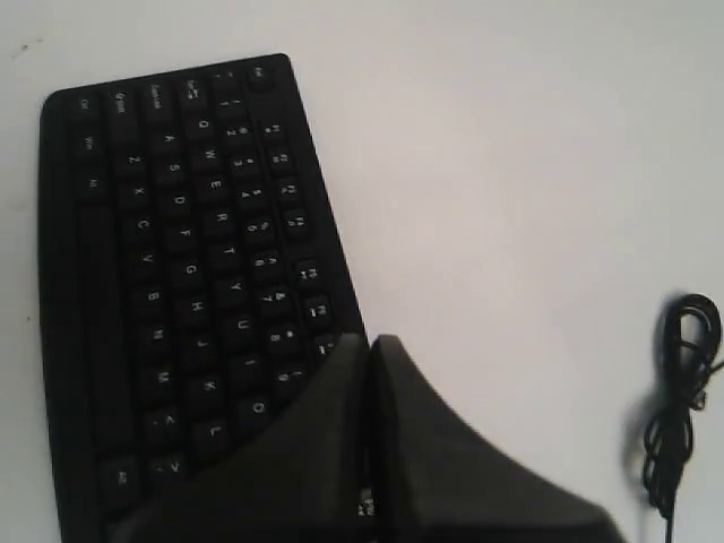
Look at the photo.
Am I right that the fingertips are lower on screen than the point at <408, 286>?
yes
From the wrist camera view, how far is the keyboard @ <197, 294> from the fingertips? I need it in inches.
6.5 inches
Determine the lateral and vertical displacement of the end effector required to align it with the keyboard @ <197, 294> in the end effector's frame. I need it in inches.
left: 3.1 inches / down: 1.6 inches
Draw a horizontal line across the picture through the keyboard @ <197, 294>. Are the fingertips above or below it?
below
